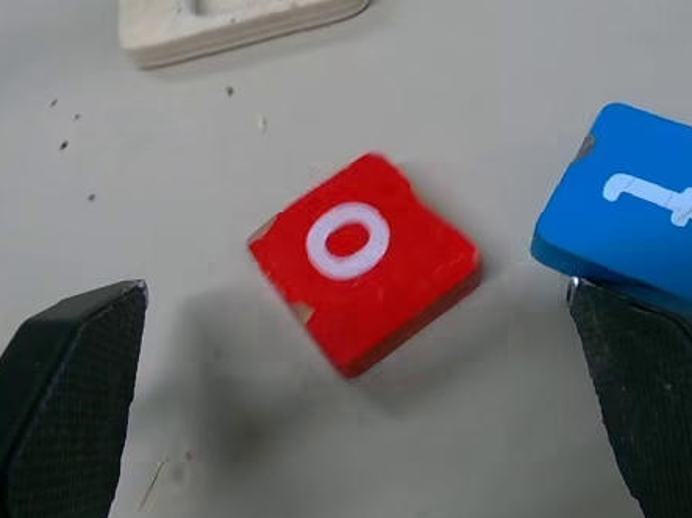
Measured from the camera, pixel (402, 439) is eleven centimetres away.
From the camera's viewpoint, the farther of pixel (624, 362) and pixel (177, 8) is pixel (177, 8).
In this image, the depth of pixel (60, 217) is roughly fourteen centimetres.
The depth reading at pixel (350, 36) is fifteen centimetres.
